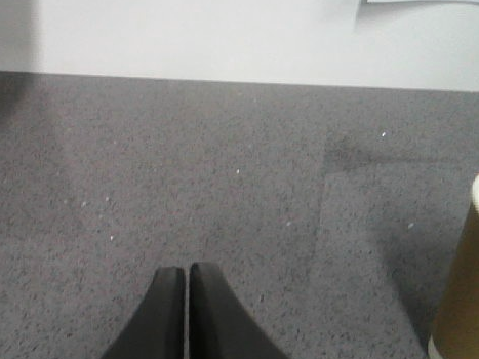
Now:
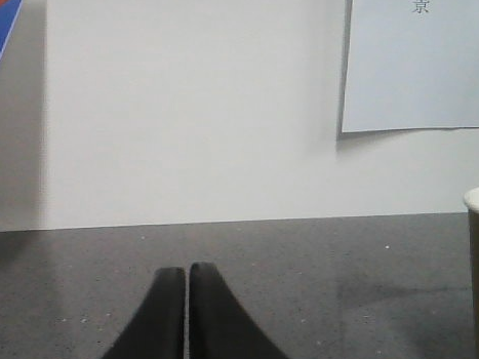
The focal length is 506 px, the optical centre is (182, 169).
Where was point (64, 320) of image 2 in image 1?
[65, 201]
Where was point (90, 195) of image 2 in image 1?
[87, 41]
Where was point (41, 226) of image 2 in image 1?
[36, 69]
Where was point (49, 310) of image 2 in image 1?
[50, 186]
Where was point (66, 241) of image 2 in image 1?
[62, 93]
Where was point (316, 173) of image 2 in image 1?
[328, 39]
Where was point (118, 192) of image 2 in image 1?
[117, 40]
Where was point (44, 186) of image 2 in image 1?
[37, 27]
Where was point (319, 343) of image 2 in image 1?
[300, 252]
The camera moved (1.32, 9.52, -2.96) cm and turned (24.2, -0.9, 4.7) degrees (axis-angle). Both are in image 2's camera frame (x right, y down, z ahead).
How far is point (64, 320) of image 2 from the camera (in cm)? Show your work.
Match in image 1: (65, 201)
Lens distortion: small
Corrected for the turn = (65, 201) rotated by (-24.2, 0.9, -4.7) degrees = (72, 446)
Disparity in y = 446 − 320 = 126 px
Pixels from centre = 446 − 169 = 277 px
Depth = (focal length × move down − pixels from centre × move ahead) / disparity = (506 × 9.52 − 277 × (-2.96)) / 126 = (4817.12 − (-819.92)) / 126 = 5637.04 / 126 = 44.7 cm
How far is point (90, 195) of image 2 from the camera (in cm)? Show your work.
Match in image 1: (87, 41)
Lens distortion: small
Corrected for the turn = (87, 41) rotated by (-24.2, 0.9, -4.7) degrees = (95, 266)
Disparity in y = 266 − 195 = 71 px
Pixels from centre = 266 − 169 = 97 px
Depth = (focal length × move down − pixels from centre × move ahead) / disparity = (506 × 9.52 − 97 × (-2.96)) / 71 = (4817.12 − (-287.12)) / 71 = 5104.24 / 71 = 71.9 cm
